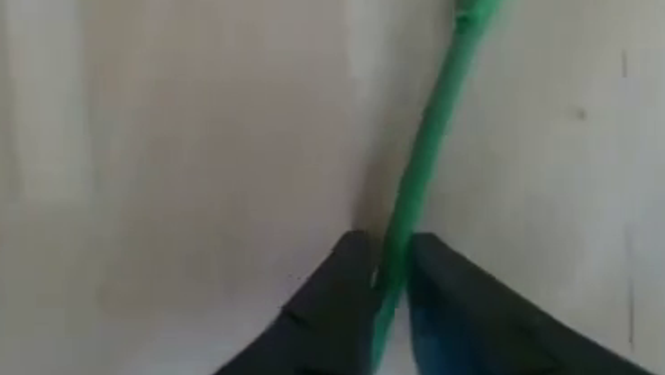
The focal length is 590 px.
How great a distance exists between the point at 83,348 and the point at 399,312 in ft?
0.174

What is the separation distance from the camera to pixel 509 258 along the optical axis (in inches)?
3.99

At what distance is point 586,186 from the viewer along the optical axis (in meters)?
0.101

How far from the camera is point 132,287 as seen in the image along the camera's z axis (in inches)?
3.81

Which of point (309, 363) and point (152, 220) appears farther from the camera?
point (152, 220)

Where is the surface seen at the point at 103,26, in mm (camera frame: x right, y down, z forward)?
(-37, -26, 92)

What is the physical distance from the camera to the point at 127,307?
0.097 m

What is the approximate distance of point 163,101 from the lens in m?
0.094

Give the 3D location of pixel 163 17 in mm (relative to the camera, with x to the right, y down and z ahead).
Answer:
(-27, -27, 92)

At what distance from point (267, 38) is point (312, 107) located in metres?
0.013

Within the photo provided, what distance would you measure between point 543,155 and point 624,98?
0.017m

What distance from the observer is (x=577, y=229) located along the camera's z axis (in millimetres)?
102

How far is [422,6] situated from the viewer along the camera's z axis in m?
0.096

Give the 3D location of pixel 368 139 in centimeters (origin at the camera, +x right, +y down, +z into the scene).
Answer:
(0.6, -0.8, 9.7)

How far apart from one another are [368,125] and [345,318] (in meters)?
0.036

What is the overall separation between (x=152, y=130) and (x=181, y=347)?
3.7 cm

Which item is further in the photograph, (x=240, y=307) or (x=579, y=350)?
(x=240, y=307)

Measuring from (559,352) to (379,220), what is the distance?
4.0cm

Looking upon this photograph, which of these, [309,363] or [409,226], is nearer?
[309,363]

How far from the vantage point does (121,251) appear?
0.096 meters

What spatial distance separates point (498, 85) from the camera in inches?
3.81
